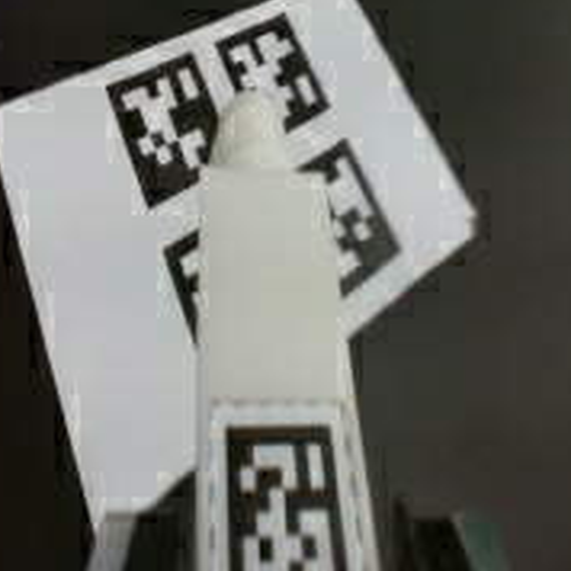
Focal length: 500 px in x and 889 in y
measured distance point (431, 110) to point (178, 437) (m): 0.191
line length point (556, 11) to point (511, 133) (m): 0.108
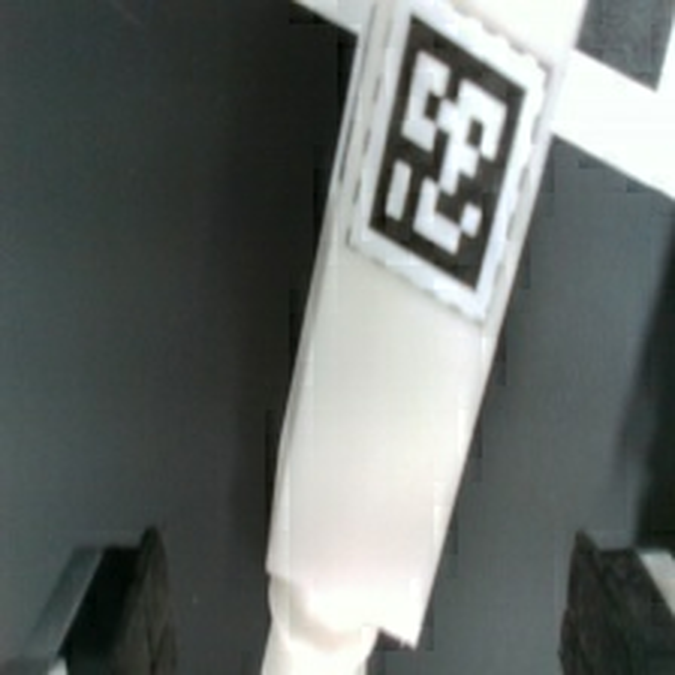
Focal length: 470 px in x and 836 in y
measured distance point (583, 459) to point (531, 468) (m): 0.013
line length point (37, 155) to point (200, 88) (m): 0.038
